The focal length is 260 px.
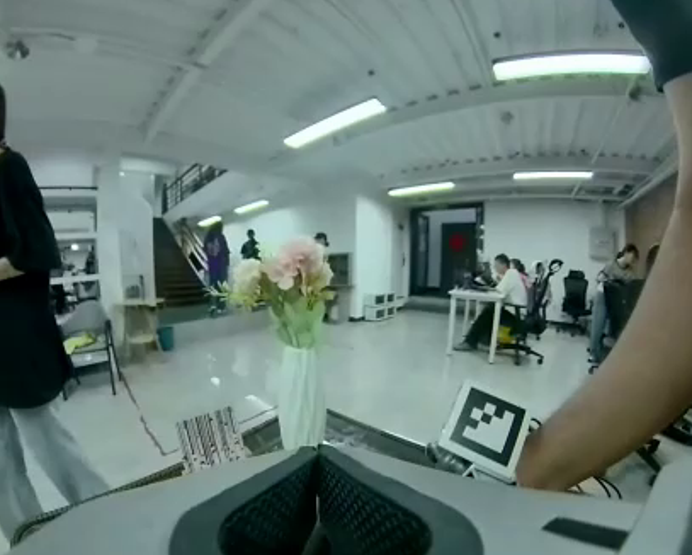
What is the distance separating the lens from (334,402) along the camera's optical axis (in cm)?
180.9

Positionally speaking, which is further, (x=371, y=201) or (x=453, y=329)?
(x=371, y=201)

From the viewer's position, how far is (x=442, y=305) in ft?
18.67

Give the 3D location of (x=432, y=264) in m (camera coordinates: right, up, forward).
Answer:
(1.964, 0.314, 5.847)

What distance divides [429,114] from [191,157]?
299.7 centimetres

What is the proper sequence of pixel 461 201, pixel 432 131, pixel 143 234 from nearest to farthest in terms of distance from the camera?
1. pixel 432 131
2. pixel 143 234
3. pixel 461 201

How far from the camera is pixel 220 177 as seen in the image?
4368mm

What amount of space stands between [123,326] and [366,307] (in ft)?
13.03

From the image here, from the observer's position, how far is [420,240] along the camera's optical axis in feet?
19.53

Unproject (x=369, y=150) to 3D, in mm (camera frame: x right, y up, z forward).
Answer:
(397, 1986, 3953)

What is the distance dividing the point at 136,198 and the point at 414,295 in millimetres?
6262

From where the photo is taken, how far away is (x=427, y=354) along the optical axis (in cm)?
296.6

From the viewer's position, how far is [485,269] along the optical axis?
378.8 cm

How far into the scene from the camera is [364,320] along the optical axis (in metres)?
4.91

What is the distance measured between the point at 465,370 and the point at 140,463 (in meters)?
2.83

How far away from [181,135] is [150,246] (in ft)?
7.97

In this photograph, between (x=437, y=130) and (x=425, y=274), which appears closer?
(x=437, y=130)

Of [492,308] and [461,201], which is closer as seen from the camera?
[492,308]

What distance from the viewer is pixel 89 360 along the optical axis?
168.4 centimetres

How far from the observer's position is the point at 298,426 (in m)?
0.31

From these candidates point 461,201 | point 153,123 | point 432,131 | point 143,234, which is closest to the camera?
point 153,123

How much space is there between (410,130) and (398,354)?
2929 mm

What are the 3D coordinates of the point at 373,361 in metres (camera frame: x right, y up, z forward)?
(0.310, -0.906, 2.699)
